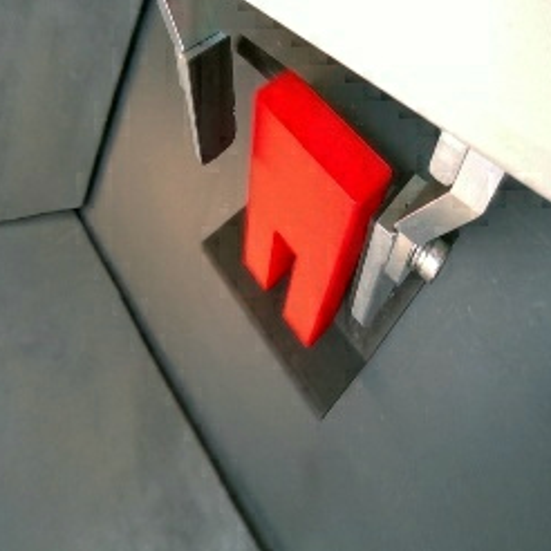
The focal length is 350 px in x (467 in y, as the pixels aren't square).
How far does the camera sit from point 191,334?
0.31 metres

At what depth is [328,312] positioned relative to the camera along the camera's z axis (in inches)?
7.99

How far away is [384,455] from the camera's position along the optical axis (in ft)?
0.74

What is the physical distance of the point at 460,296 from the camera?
0.643 feet

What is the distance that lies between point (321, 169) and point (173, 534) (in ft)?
0.82

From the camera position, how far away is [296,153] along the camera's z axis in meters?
0.15

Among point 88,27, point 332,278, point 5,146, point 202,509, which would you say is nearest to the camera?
point 332,278

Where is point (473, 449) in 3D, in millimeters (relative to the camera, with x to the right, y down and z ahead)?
(112, 74, 198)

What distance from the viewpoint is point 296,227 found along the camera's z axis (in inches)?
6.82

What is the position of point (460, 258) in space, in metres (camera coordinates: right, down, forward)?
(0.102, -0.007, 0.195)

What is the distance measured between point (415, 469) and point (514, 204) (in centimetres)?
12.7

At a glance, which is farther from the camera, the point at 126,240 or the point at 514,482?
the point at 126,240

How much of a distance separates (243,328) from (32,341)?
215 mm

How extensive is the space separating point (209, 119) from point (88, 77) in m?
0.24

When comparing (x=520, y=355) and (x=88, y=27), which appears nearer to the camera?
(x=520, y=355)

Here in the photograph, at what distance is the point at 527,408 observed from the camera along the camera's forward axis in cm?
18.3

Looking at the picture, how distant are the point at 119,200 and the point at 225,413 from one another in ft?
0.62

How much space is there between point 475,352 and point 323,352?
3.33 inches

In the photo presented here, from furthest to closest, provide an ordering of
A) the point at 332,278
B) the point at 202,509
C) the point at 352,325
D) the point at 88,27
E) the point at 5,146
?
the point at 5,146, the point at 88,27, the point at 202,509, the point at 352,325, the point at 332,278

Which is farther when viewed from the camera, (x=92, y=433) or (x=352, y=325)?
(x=92, y=433)

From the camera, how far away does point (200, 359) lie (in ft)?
1.00

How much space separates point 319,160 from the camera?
14.3cm

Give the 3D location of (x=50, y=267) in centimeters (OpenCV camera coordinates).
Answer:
(-23.5, -0.6, 35.7)
